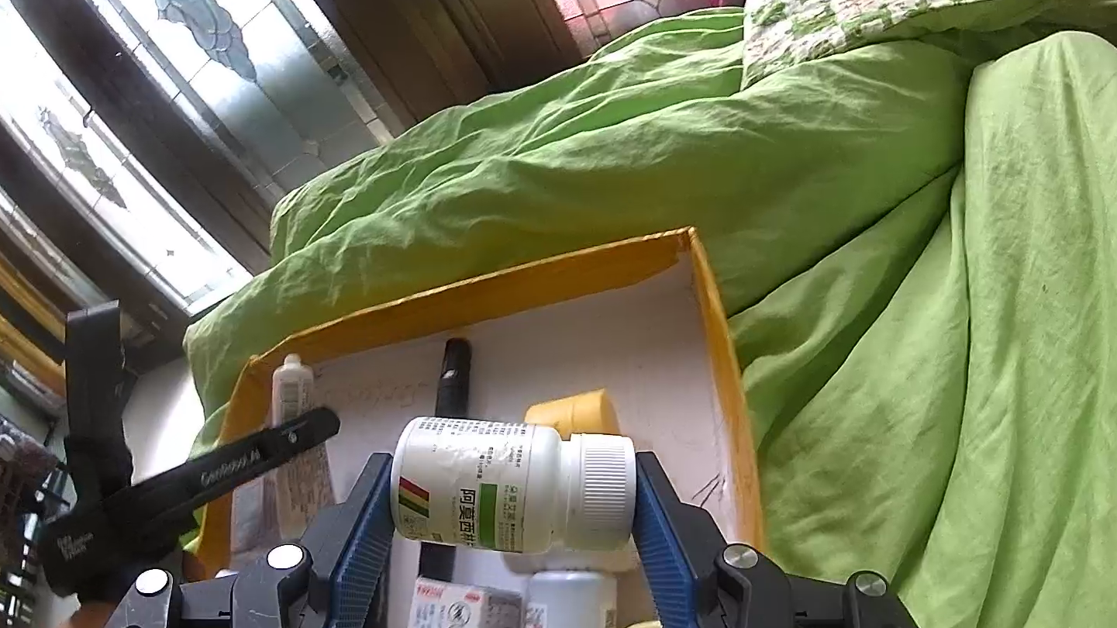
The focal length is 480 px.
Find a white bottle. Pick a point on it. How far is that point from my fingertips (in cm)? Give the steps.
Where the fingertips would meet: pixel (511, 476), depth ≈ 12.9 cm
White bottle: pixel (505, 486), depth ≈ 10.2 cm
Ahead = object depth - fingertip depth = 10.2 - 12.9 = -2.7 cm
Right of the fingertips ≈ -0.1 cm
Down from the fingertips ≈ -0.5 cm
Total distance = sqrt(ahead^2 + right^2 + down^2) = sqrt((-2.7)^2 + (-0.1)^2 + (-0.5)^2) = 2.7 cm
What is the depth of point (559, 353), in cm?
23.8
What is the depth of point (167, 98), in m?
0.873
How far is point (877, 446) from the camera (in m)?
0.141
